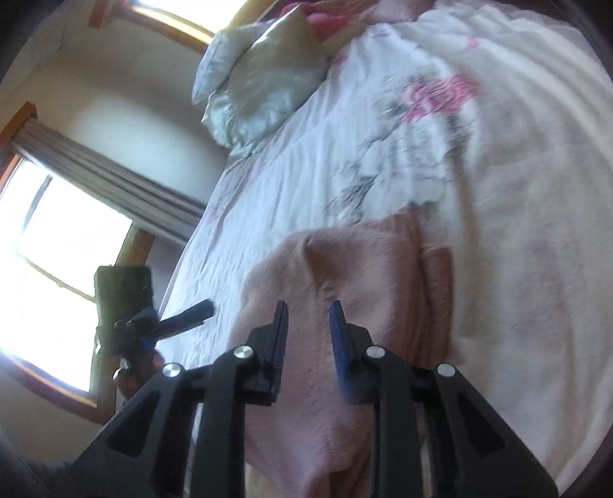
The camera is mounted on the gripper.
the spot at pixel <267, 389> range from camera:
65 millimetres
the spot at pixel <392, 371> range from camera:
65 millimetres
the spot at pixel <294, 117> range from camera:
645 millimetres
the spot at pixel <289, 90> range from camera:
667 millimetres
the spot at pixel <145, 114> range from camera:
1464 millimetres
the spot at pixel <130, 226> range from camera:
1374 millimetres
